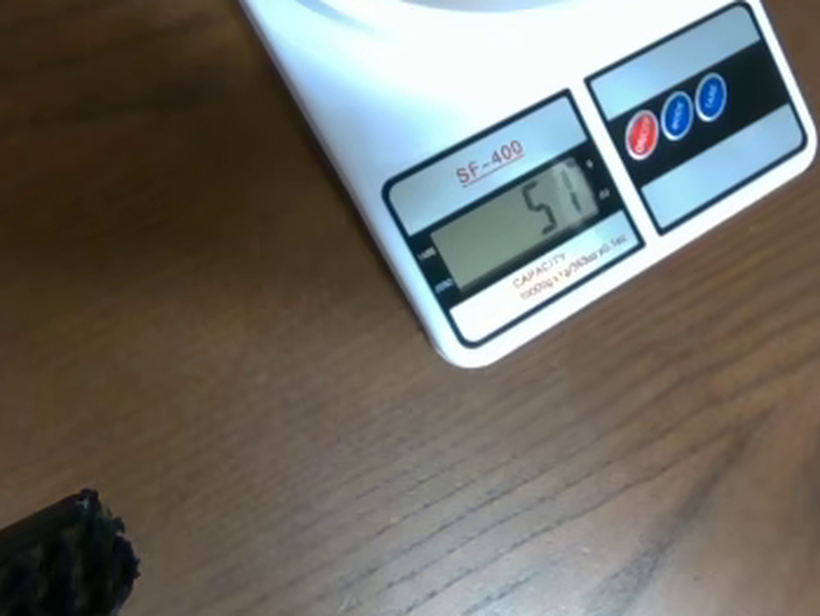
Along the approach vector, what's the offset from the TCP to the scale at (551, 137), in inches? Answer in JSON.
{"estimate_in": 6.2}
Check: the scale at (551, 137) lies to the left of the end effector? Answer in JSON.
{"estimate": false}
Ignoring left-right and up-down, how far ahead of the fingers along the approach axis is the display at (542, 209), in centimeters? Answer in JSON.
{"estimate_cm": 14.6}
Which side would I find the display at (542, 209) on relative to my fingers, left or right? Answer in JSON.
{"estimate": "right"}
